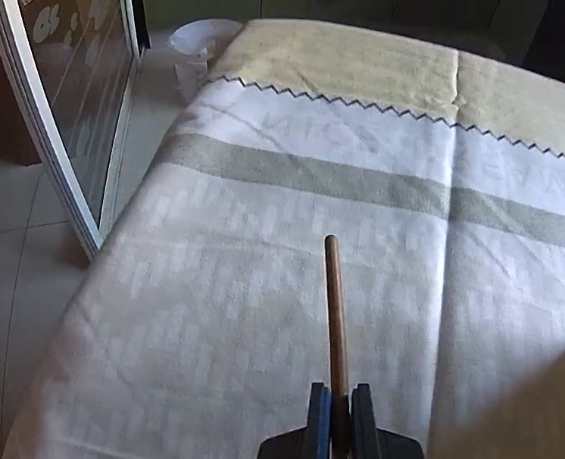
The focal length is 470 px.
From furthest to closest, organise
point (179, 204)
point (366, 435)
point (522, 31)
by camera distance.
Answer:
point (522, 31) → point (179, 204) → point (366, 435)

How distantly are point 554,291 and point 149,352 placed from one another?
17.7 centimetres

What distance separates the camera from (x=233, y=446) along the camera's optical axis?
147 millimetres

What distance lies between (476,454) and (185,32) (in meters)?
1.387

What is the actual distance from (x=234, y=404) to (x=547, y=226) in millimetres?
174

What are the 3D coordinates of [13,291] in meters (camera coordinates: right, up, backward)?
(-0.651, -0.127, -0.982)

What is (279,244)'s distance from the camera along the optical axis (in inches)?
7.80

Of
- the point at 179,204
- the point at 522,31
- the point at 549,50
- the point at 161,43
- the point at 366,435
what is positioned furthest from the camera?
the point at 161,43

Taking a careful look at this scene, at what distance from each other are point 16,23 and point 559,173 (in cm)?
67.9

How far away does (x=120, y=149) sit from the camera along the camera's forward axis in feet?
4.078

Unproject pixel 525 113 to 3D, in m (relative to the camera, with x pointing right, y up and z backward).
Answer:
(0.154, 0.079, -0.267)

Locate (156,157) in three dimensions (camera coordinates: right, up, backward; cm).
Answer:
(-6.4, 3.7, -22.8)

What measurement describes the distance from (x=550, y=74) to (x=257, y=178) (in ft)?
4.708

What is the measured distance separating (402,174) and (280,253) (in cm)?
7.7

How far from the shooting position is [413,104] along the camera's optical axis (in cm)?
26.1

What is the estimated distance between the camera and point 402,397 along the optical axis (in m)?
0.159

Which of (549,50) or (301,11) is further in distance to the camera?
(301,11)

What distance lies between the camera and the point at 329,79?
27.3 cm

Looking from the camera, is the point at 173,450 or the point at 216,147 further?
the point at 216,147

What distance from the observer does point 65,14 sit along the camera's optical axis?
784mm

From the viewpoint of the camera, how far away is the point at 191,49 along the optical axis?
4.264ft

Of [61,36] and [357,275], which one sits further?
[61,36]

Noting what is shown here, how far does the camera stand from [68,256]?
1040 millimetres
